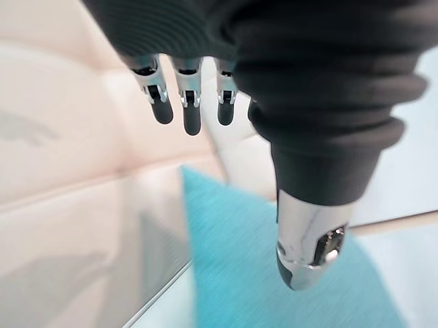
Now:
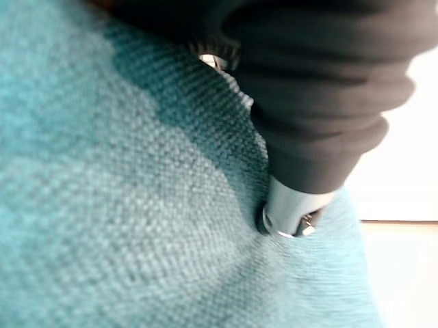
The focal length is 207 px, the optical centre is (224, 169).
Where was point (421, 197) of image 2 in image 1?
out of view
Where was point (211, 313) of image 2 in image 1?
out of view
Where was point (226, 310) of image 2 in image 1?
out of view
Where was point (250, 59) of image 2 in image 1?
on the gripper
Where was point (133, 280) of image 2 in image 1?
out of view
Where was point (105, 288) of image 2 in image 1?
out of view
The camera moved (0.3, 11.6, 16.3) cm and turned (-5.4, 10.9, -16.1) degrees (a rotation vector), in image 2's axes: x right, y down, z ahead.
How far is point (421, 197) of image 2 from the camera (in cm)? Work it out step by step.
Match in image 1: out of view, so can't triangulate
Depth by eye ≈ 62.5 cm
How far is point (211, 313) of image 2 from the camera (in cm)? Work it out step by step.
Match in image 1: out of view, so can't triangulate
Depth by eye ≈ 7.8 cm
